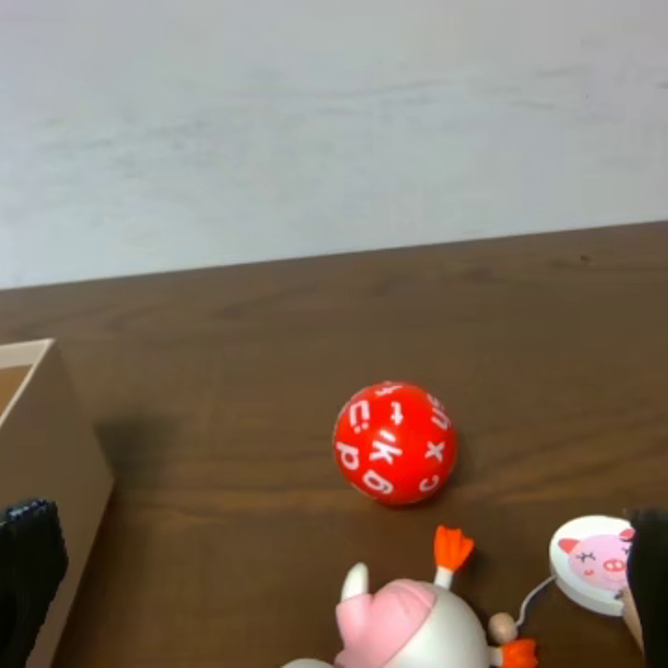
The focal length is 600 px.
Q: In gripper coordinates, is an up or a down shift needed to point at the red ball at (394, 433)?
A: down
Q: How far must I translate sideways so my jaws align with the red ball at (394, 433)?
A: 2.5 cm right
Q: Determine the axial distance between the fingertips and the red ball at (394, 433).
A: 16.7 cm
